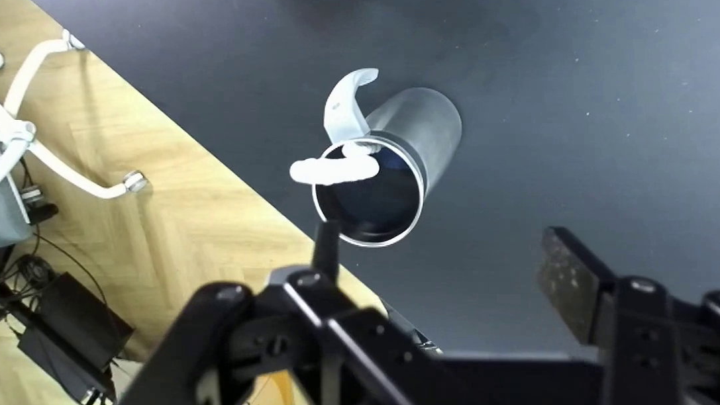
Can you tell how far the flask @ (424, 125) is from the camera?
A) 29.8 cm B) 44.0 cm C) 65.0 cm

B

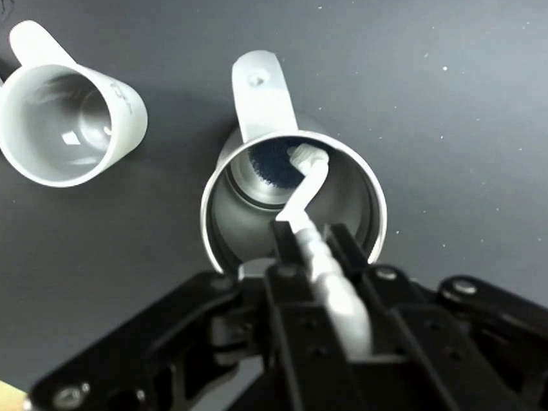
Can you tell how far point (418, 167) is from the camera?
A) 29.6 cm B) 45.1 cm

B

